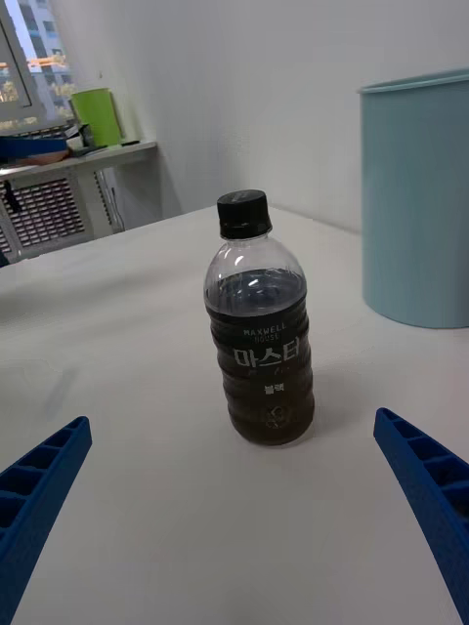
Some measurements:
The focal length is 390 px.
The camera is nine inches above the table.
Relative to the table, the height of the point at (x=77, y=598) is zero inches.
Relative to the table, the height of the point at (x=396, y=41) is ten inches.
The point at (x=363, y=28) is eleven inches above the table.
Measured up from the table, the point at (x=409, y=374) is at zero inches.
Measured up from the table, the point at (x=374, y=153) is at seven inches.
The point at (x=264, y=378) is three inches above the table.
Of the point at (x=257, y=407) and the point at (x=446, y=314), the point at (x=257, y=407) is higher.
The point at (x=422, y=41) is ten inches above the table.
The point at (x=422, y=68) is nine inches above the table.
